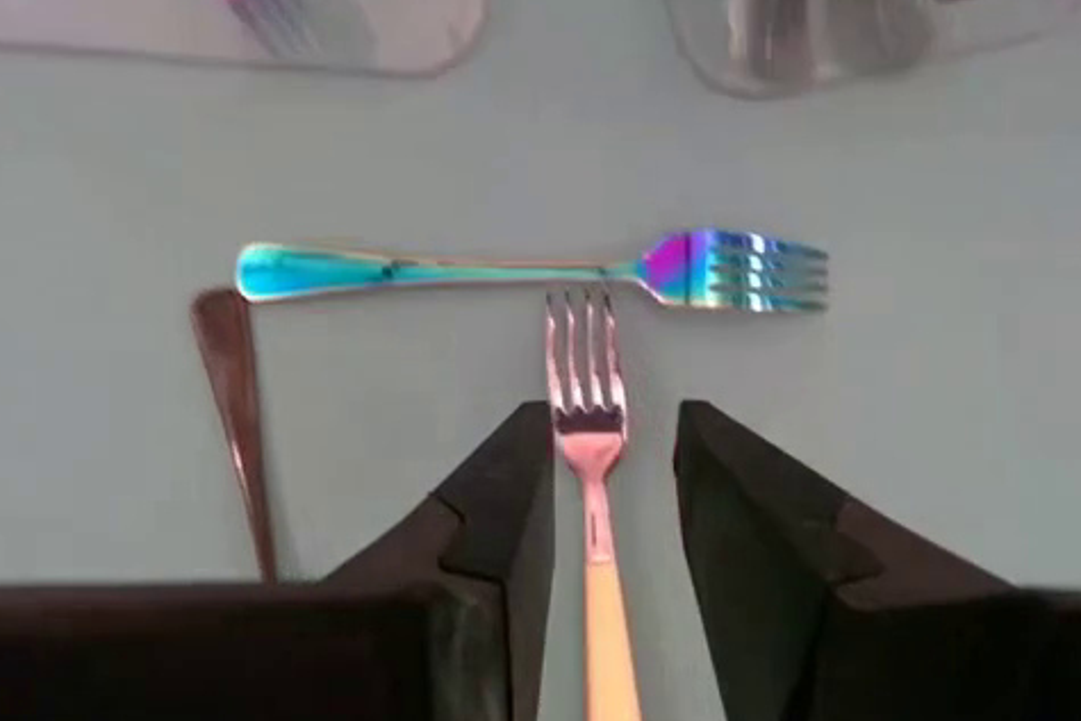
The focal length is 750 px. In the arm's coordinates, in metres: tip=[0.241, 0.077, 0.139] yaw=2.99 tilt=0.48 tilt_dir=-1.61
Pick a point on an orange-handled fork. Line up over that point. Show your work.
Orange-handled fork: pixel (590, 405)
Going straight down, the gripper lands at: (594, 425)
Gap right in the image ~ -0.002 m
Gap up in the image ~ 0.006 m
Image right, in the arm's axes = (cos(yaw), sin(yaw)) = (cos(2.99), sin(2.99)) = (-0.989, 0.151)
Image up, in the arm's axes = (-sin(yaw), cos(yaw)) = (-0.151, -0.989)
Move = gap right * image right + gap up * image up = -0.002 * (-0.989, 0.151) + 0.006 * (-0.151, -0.989) = (0.001, -0.006) m
Goal = tip + move = (0.241, 0.077) + (0.001, -0.006) = (0.242, 0.071) m
Length of the move = sqrt(0.001**2 + (-0.006)**2) = 0.006 m
Already lined up (within 0.02 m)? 0.006 < 0.02, so yes
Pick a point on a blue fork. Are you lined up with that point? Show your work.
Blue fork: pixel (524, 269)
Going straight down, the gripper lands at: (594, 425)
Gap right in the image ~ -0.024 m
Gap up in the image ~ 0.053 m
Image right, in the arm's axes = (cos(yaw), sin(yaw)) = (cos(2.99), sin(2.99)) = (-0.989, 0.151)
Image up, in the arm's axes = (-sin(yaw), cos(yaw)) = (-0.151, -0.989)
Move = gap right * image right + gap up * image up = -0.024 * (-0.989, 0.151) + 0.053 * (-0.151, -0.989) = (0.016, -0.056) m
Goal = tip + move = (0.241, 0.077) + (0.016, -0.056) = (0.257, 0.021) m
Length of the move = sqrt(0.016**2 + (-0.056)**2) = 0.058 m
Lined up (within 0.02 m)? 0.058 >= 0.02, so no
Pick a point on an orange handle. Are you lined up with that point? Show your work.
Orange handle: pixel (608, 653)
Going straight down, the gripper lands at: (594, 425)
Gap right in the image ~ 0.004 m
Gap up in the image ~ -0.074 m
Image right, in the arm's axes = (cos(yaw), sin(yaw)) = (cos(2.99), sin(2.99)) = (-0.989, 0.151)
Image up, in the arm's axes = (-sin(yaw), cos(yaw)) = (-0.151, -0.989)
Move = gap right * image right + gap up * image up = 0.004 * (-0.989, 0.151) + (-0.074) * (-0.151, -0.989) = (0.007, 0.074) m
Goal = tip + move = (0.241, 0.077) + (0.007, 0.074) = (0.248, 0.151) m
Length of the move = sqrt(0.007**2 + 0.074**2) = 0.074 m
Lined up (within 0.02 m)? 0.074 >= 0.02, so no
